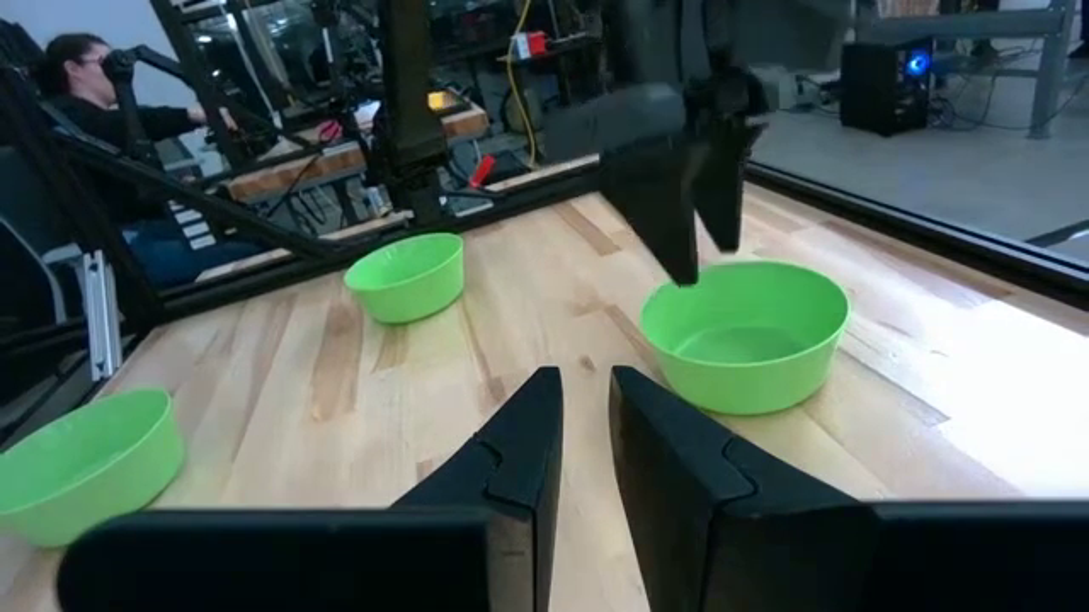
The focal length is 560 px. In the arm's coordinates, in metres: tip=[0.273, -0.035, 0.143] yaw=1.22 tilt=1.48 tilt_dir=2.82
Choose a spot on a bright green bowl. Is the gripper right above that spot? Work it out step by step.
Bright green bowl: pixel (421, 286)
Going straight down, the gripper lands: below the image
Error right in the image ≈ -0.154 m
Error up in the image ≈ 0.363 m
Image right, in the arm's axes = (cos(yaw), sin(yaw)) = (cos(1.22), sin(1.22)) = (0.344, 0.939)
Image up, in the arm's axes = (-sin(yaw), cos(yaw)) = (-0.939, 0.344)
Move = error right · image right + error up · image up = -0.154 · (0.344, 0.939) + 0.363 · (-0.939, 0.344) = (-0.394, -0.020) m
New position = tip + move = (0.273, -0.035) + (-0.394, -0.020) = (-0.121, -0.055) m
Distance to move = √((-0.394)² + (-0.020)²) = 0.395 m
Lined up (within 0.02 m)? 0.395 ≥ 0.02, so no
